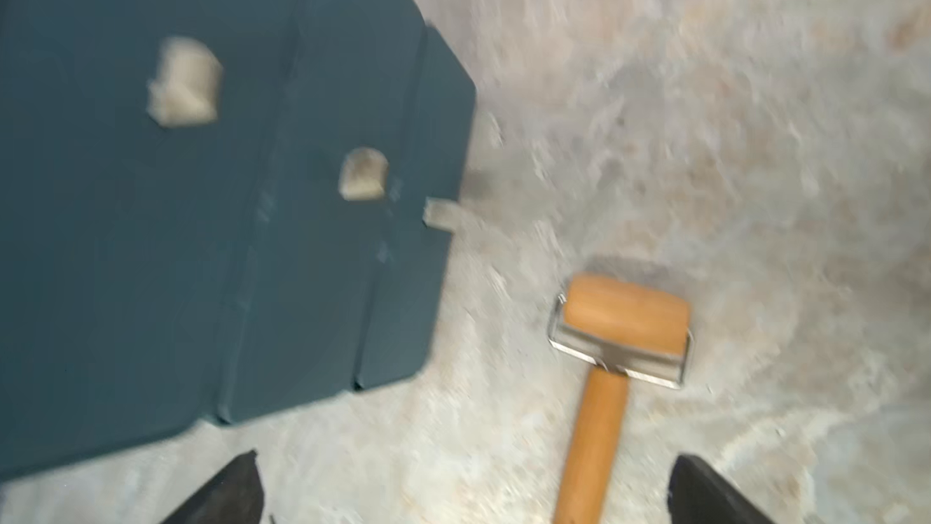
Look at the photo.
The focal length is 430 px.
After going 0.05 meters forward, am I still short of the wooden roller? Return a boolean.
true
In this wrist-cam shot, is the wooden roller right of the fingers? Return a boolean.
true
